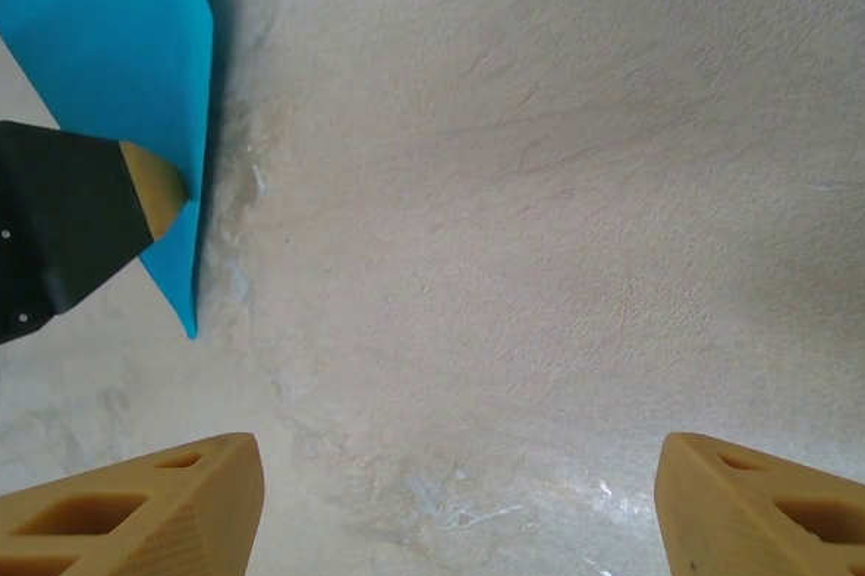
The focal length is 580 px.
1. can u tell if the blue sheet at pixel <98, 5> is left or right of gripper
left
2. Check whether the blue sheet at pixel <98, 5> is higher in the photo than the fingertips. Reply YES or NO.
YES
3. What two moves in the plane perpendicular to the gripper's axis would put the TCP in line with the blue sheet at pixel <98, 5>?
158 millimeters left, 56 millimeters up
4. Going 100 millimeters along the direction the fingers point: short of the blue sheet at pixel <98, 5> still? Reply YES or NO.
YES
